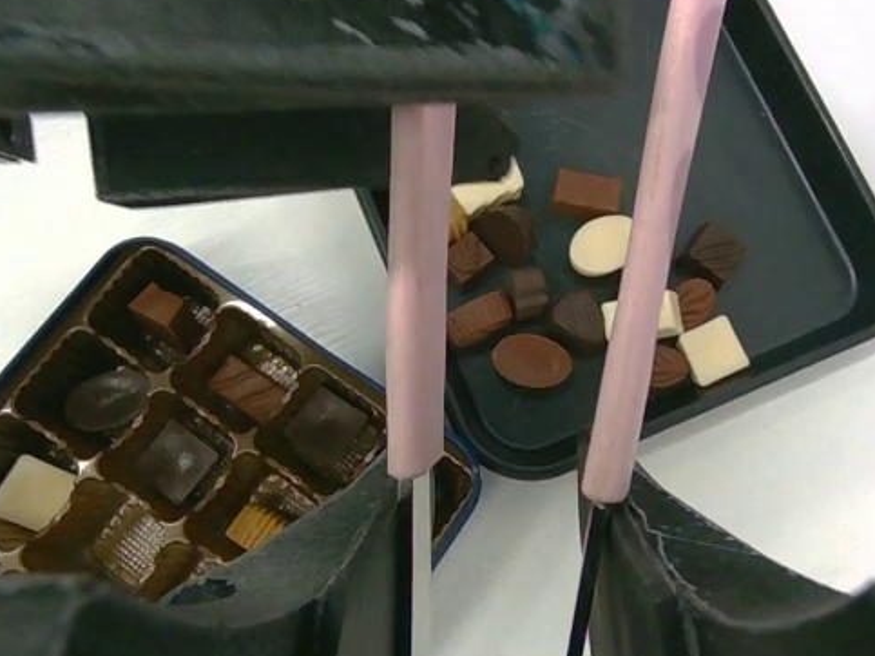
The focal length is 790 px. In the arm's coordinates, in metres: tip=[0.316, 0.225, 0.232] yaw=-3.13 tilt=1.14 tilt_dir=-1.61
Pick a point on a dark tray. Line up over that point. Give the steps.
Dark tray: pixel (812, 296)
Going straight down, the gripper lands at: (463, 500)
Offset right in the picture ≈ 0.181 m
Offset up in the picture ≈ 0.108 m
Picture right, in the arm's axes = (cos(yaw), sin(yaw)) = (cos(-3.13), sin(-3.13)) = (-1.000, -0.012)
Picture up, in the arm's axes = (-sin(yaw), cos(yaw)) = (0.012, -1.000)
Move = offset right * picture right + offset up * picture up = 0.181 * (-1.000, -0.012) + 0.108 * (0.012, -1.000) = (-0.180, -0.110) m
Target = tip + move = (0.316, 0.225) + (-0.180, -0.110) = (0.136, 0.115) m
Length of the move = sqrt((-0.180)^2 + (-0.110)^2) = 0.211 m
Lined up already (within 0.02 m)? 0.211 >= 0.02, so no
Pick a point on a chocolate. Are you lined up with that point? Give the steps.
Chocolate: pixel (535, 366)
Going straight down, the gripper lands at: (463, 500)
Offset right in the picture ≈ 0.034 m
Offset up in the picture ≈ 0.064 m
Picture right, in the arm's axes = (cos(yaw), sin(yaw)) = (cos(-3.13), sin(-3.13)) = (-1.000, -0.012)
Picture up, in the arm's axes = (-sin(yaw), cos(yaw)) = (0.012, -1.000)
Move = offset right * picture right + offset up * picture up = 0.034 * (-1.000, -0.012) + 0.064 * (0.012, -1.000) = (-0.033, -0.064) m
Target = tip + move = (0.316, 0.225) + (-0.033, -0.064) = (0.283, 0.161) m
Length of the move = sqrt((-0.033)^2 + (-0.064)^2) = 0.072 m
Lined up (within 0.02 m)? 0.072 >= 0.02, so no
